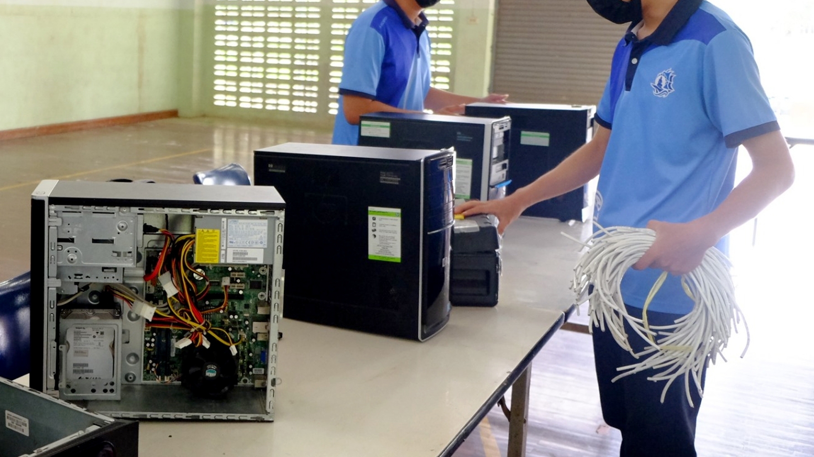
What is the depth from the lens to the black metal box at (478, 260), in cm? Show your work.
Edges: (477, 215), (474, 306)
Physical span parallel to the image plane ≈ 21.2 cm
Span in the image = √((477 - 474)² + (306 - 215)²) = 91 px
Focal length ≈ 790 px
Depth = focal length · physical span / span in the image = 790 · 21.2 / 91 = 184.0 cm
